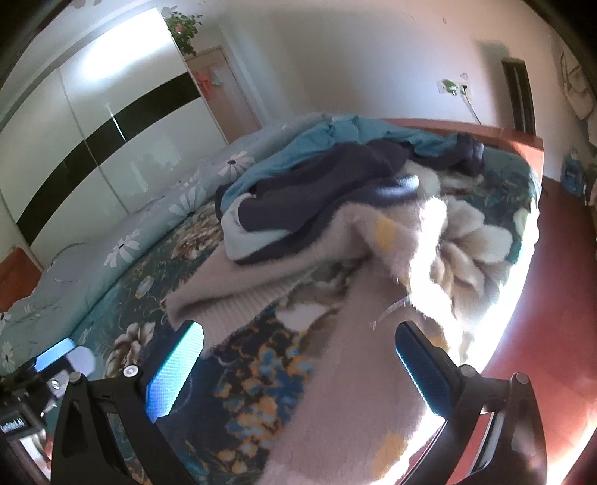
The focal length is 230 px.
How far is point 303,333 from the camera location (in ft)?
0.618

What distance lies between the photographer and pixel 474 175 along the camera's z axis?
0.235 metres

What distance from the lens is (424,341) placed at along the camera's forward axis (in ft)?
0.260

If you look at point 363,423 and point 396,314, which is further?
point 396,314

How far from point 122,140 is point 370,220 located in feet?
6.632

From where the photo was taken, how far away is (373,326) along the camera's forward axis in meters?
0.155

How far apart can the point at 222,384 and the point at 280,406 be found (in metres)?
0.063

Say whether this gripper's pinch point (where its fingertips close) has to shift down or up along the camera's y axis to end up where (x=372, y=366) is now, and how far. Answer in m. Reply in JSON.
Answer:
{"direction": "down", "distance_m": 0.039}

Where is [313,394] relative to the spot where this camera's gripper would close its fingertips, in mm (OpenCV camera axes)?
(12, 61, 9)

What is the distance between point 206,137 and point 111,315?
1.709 metres

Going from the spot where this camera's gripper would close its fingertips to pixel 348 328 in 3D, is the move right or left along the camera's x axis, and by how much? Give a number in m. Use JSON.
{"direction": "right", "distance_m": 0.039}

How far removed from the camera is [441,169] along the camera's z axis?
0.861ft

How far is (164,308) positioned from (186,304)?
12.1 centimetres

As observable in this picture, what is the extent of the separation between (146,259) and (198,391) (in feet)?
1.701

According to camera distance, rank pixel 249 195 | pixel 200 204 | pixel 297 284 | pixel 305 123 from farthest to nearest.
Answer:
pixel 305 123, pixel 200 204, pixel 249 195, pixel 297 284

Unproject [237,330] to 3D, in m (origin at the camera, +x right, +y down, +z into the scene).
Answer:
(-0.057, 0.075, 0.213)

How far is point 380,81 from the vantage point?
52.35 inches

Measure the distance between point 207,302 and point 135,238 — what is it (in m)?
0.527

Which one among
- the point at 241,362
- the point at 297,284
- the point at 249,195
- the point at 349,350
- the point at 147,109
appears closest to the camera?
the point at 349,350

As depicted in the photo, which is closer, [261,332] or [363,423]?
[363,423]

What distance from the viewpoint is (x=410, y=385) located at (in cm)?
11.3

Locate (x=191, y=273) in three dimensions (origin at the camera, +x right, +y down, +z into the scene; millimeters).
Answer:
(-181, 32, 369)

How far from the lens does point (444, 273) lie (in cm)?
16.8

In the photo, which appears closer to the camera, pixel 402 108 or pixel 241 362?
pixel 241 362

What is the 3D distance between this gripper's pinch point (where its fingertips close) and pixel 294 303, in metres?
0.087

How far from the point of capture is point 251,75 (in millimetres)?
2449

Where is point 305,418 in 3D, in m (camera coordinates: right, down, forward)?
(0.006, 0.112, 0.127)
